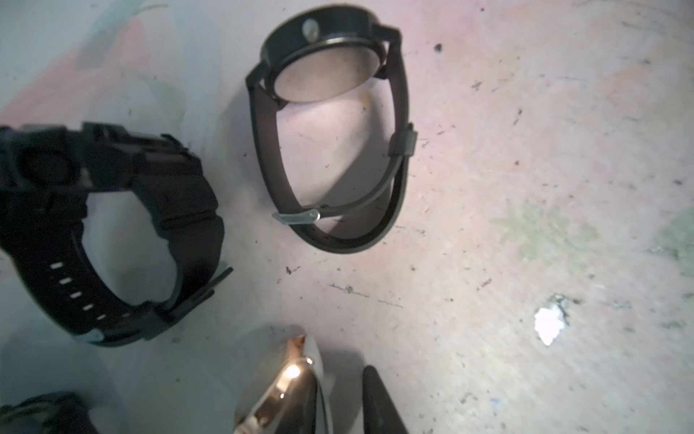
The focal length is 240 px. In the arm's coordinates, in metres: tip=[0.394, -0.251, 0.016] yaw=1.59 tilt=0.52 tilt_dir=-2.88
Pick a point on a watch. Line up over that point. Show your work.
Watch: at (321, 55)
Where the gripper would land: (339, 369)
Offset right in the image ≈ 0.000 m
Offset up in the image ≈ 0.094 m
Image right, in the arm's axes = (cos(yaw), sin(yaw)) = (cos(1.59), sin(1.59)) = (-0.019, 1.000)
Image up, in the arm's axes = (-sin(yaw), cos(yaw)) = (-1.000, -0.019)
Move = offset right · image right + offset up · image up = 0.000 · (-0.019, 1.000) + 0.094 · (-1.000, -0.019) = (-0.094, -0.002) m
Goal = tip + move = (0.394, -0.251) + (-0.094, -0.002) = (0.300, -0.253) m
Length of the move = √((-0.094)² + (-0.002)²) = 0.094 m
Lined up before the move (within 0.02 m)? 0.094 ≥ 0.02, so no
